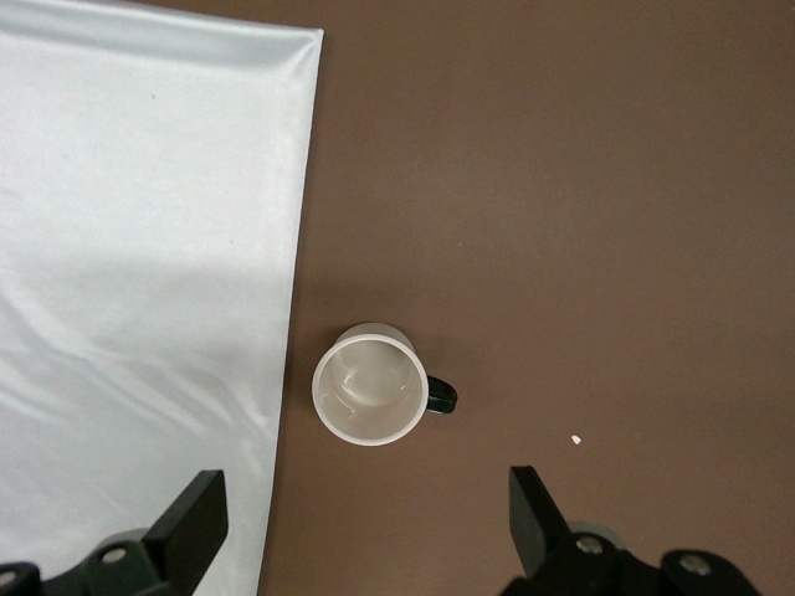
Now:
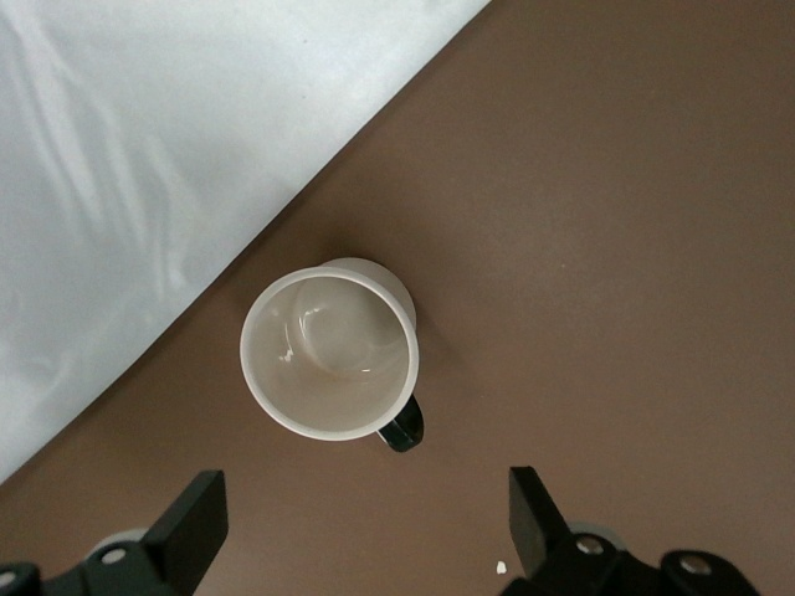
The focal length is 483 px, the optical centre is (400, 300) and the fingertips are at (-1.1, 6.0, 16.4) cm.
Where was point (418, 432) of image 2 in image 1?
[453, 394]
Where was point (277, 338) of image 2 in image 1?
[340, 407]
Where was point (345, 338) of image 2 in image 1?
[378, 378]
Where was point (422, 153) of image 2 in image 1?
[338, 248]
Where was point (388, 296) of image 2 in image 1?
[378, 336]
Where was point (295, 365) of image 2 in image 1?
[360, 413]
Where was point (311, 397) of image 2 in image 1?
[381, 422]
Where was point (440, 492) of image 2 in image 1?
[499, 422]
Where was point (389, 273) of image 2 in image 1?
[371, 324]
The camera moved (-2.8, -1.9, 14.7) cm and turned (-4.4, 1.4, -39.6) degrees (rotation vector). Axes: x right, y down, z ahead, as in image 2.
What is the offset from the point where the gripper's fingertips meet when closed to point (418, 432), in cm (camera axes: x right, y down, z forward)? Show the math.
Same point in image 1: (453, 394)
Lens distortion: small
Corrected for the turn = (453, 394) rotated by (4.4, -1.4, 39.6) degrees = (383, 367)
Parallax in y = 367 − 432 = -65 px
Pixels from centre = 367 − 300 = 67 px
Depth = (focal length × move down − pixels from centre × move ahead) ÷ parallax = (483 × (-1.9) − 67 × 14.7) ÷ (-65) = (-917.7 − 984.9) ÷ (-65) = -1902.6 ÷ (-65) = 29.3 cm
Right of the camera = (x − centre x) × depth ÷ focal length = (418 − 400) × 29.3 ÷ 483 = 1.1 cm
Down from the camera = (y − centre y) × depth ÷ focal length = (432 − 300) × 29.3 ÷ 483 = 8.0 cm
Offset = (right, down, depth) − fingertips = (1.1, 8.0, 29.3) − (-1.1, 6.0, 16.4) = (2.2, 2.0, 12.9) cm
Would the fingertips close on that exact spot? no
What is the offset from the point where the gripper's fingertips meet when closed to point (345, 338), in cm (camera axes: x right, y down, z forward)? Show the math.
Same point in image 1: (378, 378)
Lens distortion: small
Corrected for the turn = (378, 378) rotated by (4.4, -1.4, 39.6) degrees = (335, 308)
Parallax in y = 308 − 338 = -30 px
Pixels from centre = 308 − 300 = 8 px
Depth = (focal length × move down − pixels from centre × move ahead) ÷ parallax = (483 × (-1.9) − 8 × 14.7) ÷ (-30) = (-917.7 − 117.6) ÷ (-30) = -1035.3 ÷ (-30) = 34.5 cm
Right of the camera = (x − centre x) × depth ÷ focal length = (345 − 400) × 34.5 ÷ 483 = -3.9 cm
Down from the camera = (y − centre y) × depth ÷ focal length = (338 − 300) × 34.5 ÷ 483 = 2.7 cm
Offset = (right, down, depth) − fingertips = (-3.9, 2.7, 34.5) − (-1.1, 6.0, 16.4) = (-2.8, -3.3, 18.1) cm
Would the fingertips close on that exact spot? no
